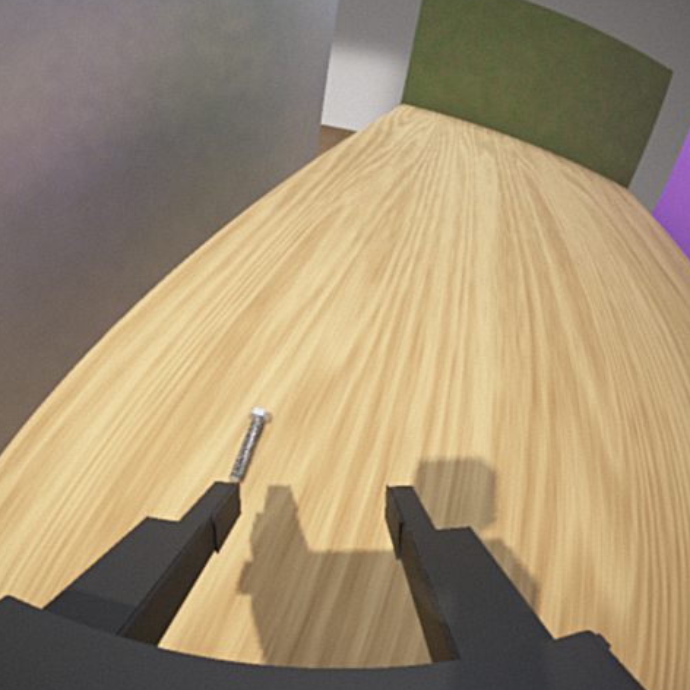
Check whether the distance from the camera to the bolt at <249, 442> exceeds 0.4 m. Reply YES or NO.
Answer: NO
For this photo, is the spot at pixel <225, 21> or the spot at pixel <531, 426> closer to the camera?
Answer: the spot at pixel <531, 426>
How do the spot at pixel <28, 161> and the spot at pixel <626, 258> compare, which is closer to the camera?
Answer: the spot at pixel <28, 161>
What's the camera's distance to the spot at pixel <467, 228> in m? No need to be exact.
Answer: about 0.54 m
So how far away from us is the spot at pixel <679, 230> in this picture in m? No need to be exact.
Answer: about 0.95 m
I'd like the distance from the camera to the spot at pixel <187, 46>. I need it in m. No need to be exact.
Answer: about 0.60 m
